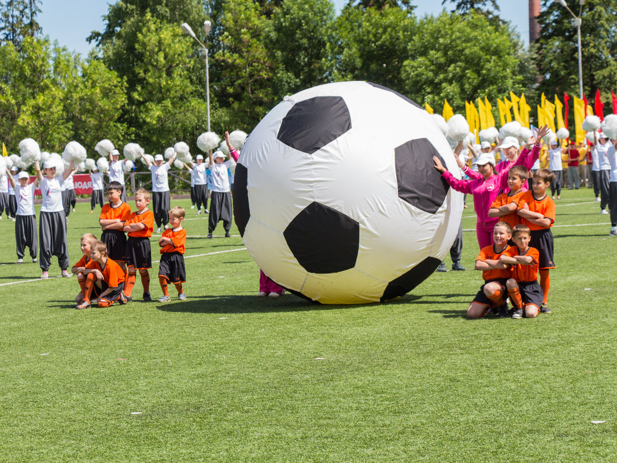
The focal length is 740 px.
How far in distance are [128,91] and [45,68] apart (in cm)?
603

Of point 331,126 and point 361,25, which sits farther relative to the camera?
point 361,25

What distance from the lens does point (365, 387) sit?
16.4 ft

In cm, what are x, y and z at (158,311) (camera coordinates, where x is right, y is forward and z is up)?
(-172, 842, -91)

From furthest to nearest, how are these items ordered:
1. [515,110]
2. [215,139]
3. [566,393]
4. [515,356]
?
[515,110] → [215,139] → [515,356] → [566,393]

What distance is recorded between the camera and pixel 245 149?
8.04 meters

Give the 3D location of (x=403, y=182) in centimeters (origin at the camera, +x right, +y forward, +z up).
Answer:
(94, 732, 49)

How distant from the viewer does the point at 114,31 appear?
56382 millimetres

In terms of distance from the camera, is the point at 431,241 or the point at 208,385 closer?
the point at 208,385

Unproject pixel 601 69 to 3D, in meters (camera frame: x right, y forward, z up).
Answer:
(18.51, 47.11, 10.25)

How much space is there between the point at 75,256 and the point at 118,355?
373 inches

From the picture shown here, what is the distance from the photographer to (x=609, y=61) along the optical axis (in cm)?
4681

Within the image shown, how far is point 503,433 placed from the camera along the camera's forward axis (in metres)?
4.03

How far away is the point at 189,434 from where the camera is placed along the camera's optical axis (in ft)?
13.9

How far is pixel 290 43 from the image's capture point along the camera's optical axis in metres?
46.4

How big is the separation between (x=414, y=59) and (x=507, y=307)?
39.5m

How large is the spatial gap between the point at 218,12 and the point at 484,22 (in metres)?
20.3

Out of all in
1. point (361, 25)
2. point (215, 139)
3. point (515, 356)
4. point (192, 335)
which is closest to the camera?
point (515, 356)

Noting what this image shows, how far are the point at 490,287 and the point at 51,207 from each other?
8.36m

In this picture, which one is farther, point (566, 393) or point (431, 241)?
point (431, 241)

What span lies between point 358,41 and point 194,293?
126 ft

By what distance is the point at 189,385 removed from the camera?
523 cm

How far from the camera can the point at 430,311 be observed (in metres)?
7.65
